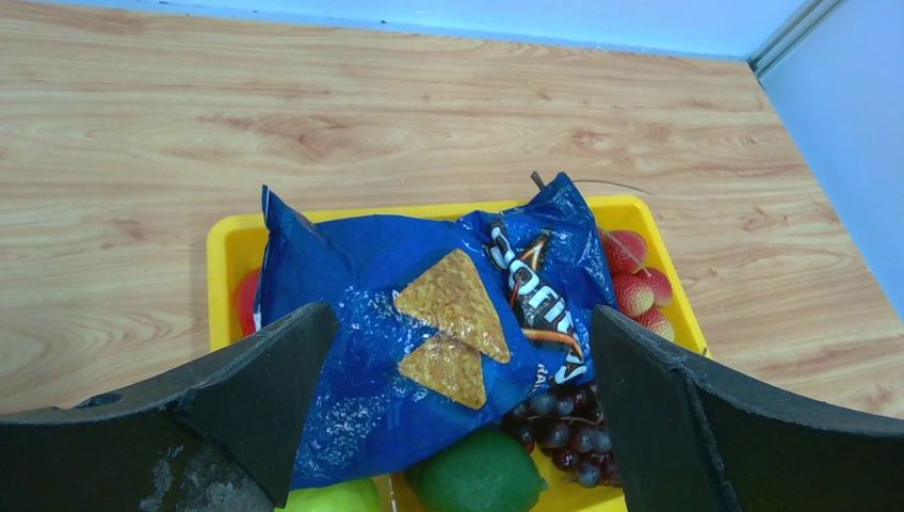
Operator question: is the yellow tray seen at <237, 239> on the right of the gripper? nope
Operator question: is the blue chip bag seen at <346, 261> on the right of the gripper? nope
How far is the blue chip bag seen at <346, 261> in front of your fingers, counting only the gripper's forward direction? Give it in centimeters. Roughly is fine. 9
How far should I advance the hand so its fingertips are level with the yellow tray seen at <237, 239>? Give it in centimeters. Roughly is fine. 13
